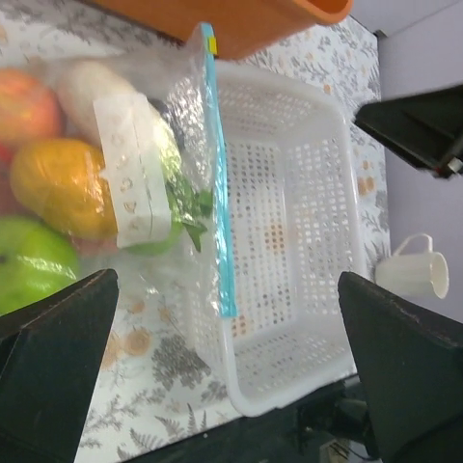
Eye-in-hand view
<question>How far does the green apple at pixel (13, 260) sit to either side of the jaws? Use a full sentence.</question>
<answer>For the fingers to line up with the green apple at pixel (13, 260), the hand should shift 142mm left.</answer>
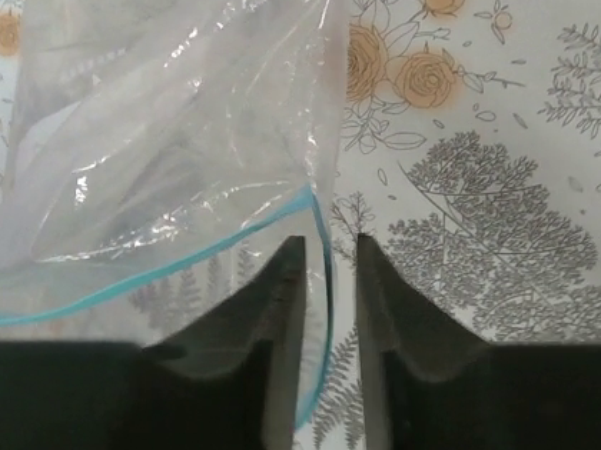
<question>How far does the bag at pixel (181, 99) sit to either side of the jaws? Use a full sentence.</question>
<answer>For the fingers to line up with the bag at pixel (181, 99), the hand should shift 82mm left.</answer>
